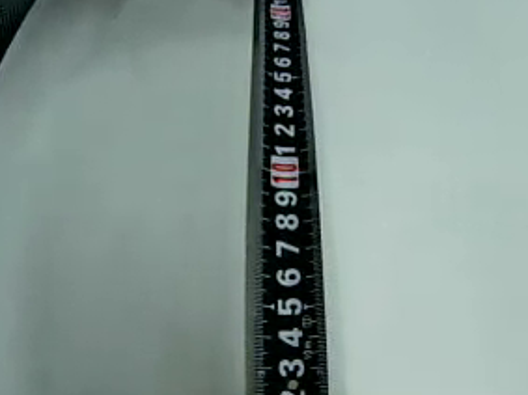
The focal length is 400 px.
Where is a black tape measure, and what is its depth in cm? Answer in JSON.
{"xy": [288, 353], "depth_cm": 11.6}
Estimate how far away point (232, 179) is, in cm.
15.7
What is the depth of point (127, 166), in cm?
16.0
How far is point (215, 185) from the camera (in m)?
0.16
